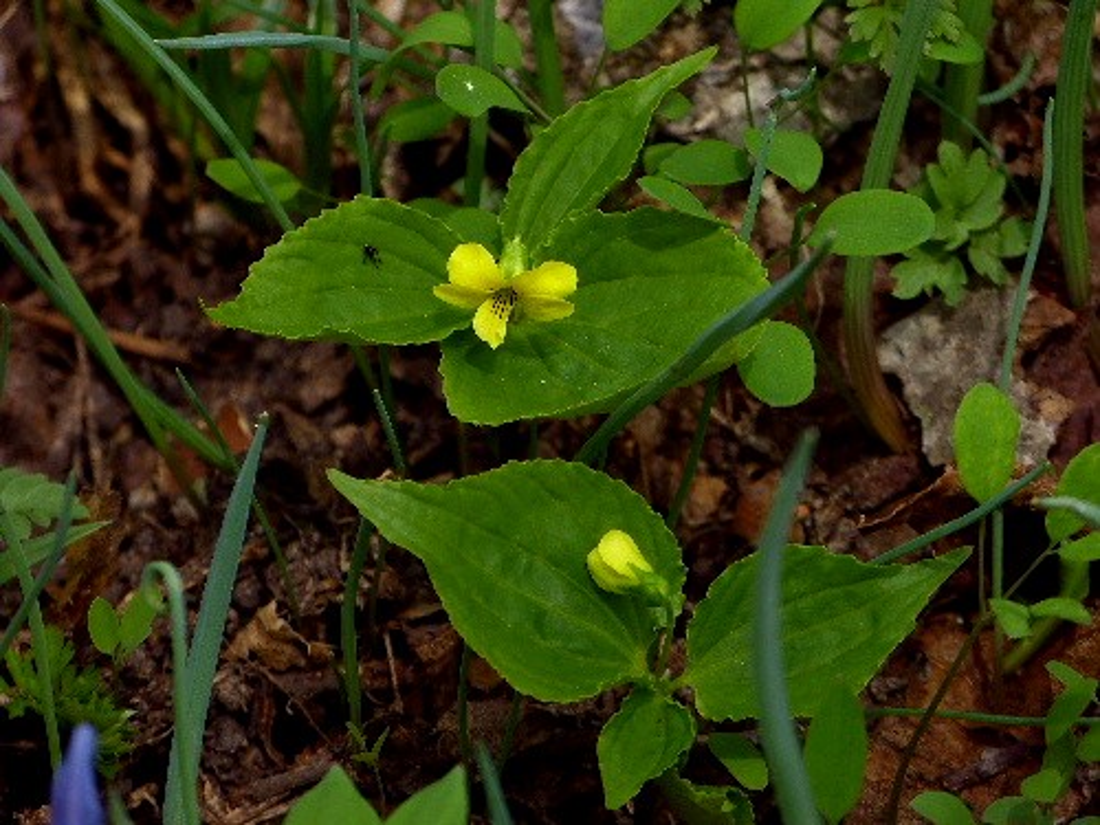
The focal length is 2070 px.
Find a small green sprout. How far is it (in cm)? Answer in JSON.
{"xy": [962, 227], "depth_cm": 31.6}
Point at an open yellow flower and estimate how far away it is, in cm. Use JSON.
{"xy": [504, 289], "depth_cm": 27.6}
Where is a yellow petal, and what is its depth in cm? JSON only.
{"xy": [546, 280], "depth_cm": 27.0}
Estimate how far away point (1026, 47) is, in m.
0.341
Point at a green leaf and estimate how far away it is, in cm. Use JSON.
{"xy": [529, 568], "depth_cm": 25.7}
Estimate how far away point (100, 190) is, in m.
0.374
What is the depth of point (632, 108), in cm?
28.5
